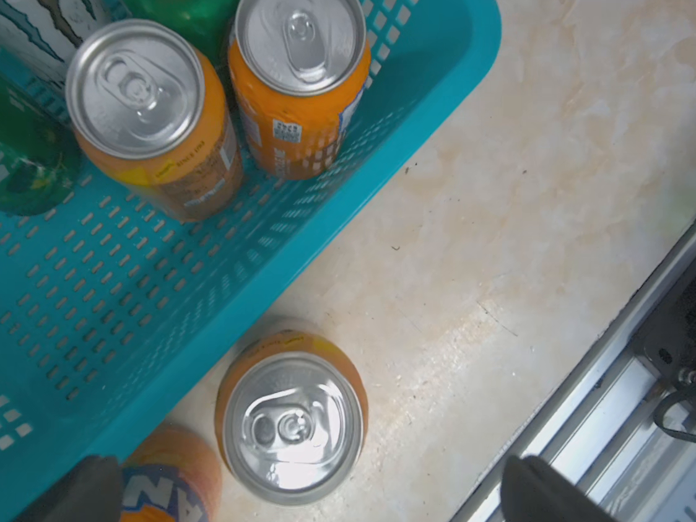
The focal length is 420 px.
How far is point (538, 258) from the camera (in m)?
0.287
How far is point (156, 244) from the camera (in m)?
0.268
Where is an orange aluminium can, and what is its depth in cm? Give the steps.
Position in the image: (290, 409)
Edge pixels: (216, 405), (366, 430)
Size in pixels = sqrt((366 - 216)^2 + (430 - 405)^2) = 152 px
Real size ≈ 5.8 cm
Distance = focal length * real size / size in pixels = 420 * 5.8 / 152 = 16.0 cm
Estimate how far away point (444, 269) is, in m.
0.282
